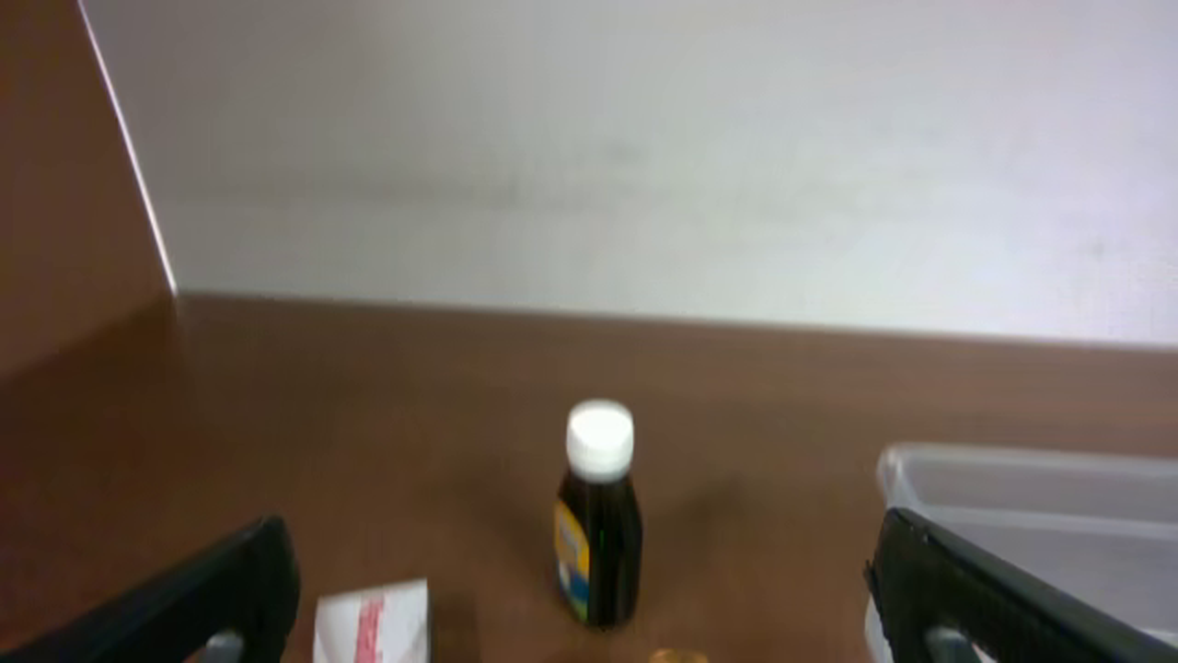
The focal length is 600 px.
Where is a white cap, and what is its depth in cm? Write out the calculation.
Pixel: (599, 417)
Endpoints: (600, 400), (600, 481)
Size in the image = 481 - 400 = 81 px
True size: about 3.7 cm
Distance = focal length * true size / size in the image = 600 * 3.7 / 81 = 27.4 cm
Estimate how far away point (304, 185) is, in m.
0.634
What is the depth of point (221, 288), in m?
0.700
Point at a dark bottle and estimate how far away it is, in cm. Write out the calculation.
Pixel: (599, 523)
Endpoints: (556, 513), (637, 513)
Size in the image = 637 - 556 = 81 px
True size: about 3.9 cm
Distance = focal length * true size / size in the image = 600 * 3.9 / 81 = 28.9 cm
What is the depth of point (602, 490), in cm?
26.4
